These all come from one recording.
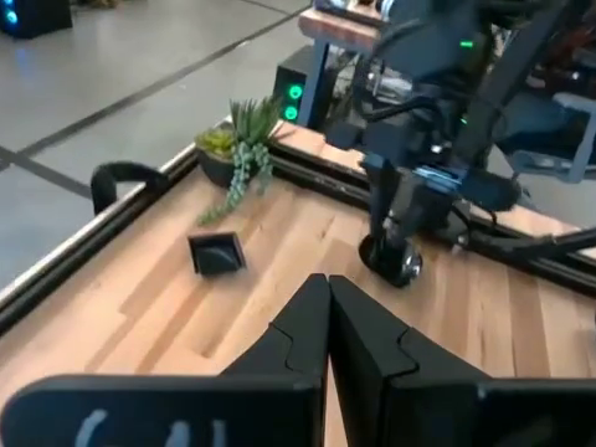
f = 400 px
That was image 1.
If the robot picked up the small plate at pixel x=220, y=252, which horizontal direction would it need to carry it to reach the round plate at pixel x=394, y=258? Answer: Right
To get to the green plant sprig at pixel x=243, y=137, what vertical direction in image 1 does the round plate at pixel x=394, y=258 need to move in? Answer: Up
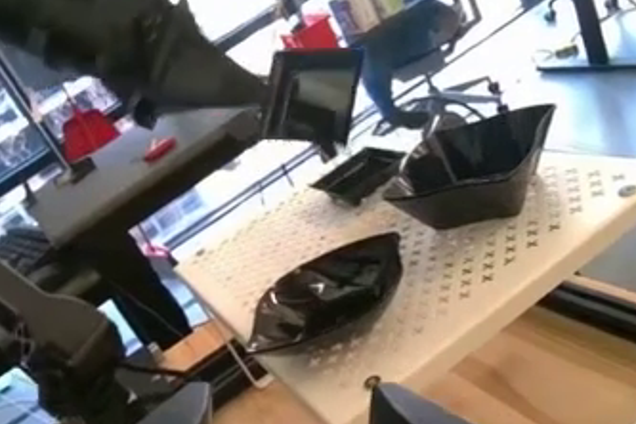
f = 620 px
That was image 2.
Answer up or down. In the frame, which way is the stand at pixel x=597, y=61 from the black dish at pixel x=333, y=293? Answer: Up
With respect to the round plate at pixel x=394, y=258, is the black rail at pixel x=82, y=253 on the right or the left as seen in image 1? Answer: Left
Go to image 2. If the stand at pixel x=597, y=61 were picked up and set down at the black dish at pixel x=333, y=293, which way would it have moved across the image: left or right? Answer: Left
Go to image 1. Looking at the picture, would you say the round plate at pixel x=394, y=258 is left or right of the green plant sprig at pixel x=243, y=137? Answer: Right
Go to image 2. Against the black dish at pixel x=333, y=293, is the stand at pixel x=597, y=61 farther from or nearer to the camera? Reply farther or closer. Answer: Farther
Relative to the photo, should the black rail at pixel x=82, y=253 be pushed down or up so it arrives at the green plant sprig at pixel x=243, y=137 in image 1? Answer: Up
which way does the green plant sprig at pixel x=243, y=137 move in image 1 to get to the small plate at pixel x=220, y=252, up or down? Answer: Down
